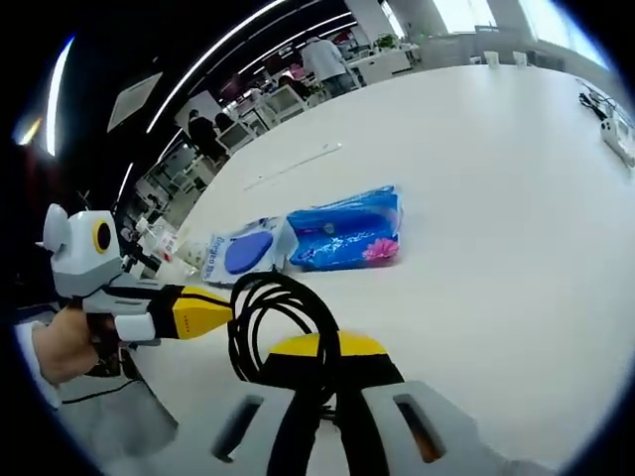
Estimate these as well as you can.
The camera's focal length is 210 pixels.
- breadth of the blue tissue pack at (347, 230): 7.9 centimeters.
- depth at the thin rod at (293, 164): 47.9 centimeters.
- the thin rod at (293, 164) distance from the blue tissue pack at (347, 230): 31.6 centimeters.
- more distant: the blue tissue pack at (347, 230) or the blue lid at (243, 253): The blue lid.
